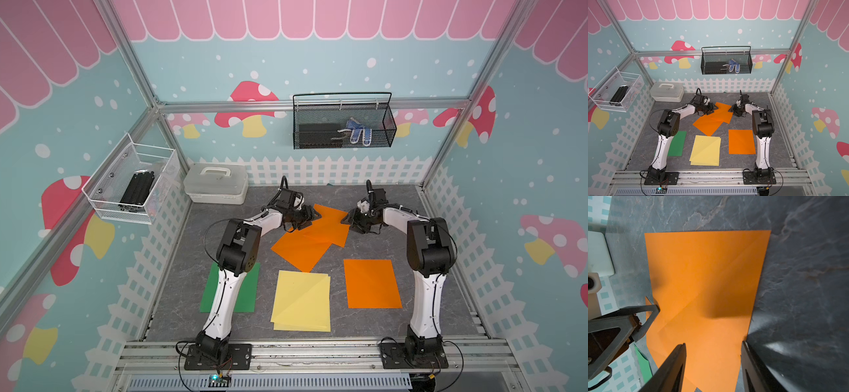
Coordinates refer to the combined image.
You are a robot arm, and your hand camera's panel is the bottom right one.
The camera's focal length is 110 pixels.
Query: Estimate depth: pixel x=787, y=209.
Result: about 61 millimeters
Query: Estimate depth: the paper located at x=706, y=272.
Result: about 107 millimeters
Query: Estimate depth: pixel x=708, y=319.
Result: about 122 millimeters
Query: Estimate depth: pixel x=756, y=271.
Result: about 79 millimeters
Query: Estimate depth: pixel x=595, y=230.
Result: about 385 millimeters
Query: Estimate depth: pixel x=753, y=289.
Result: about 83 millimeters
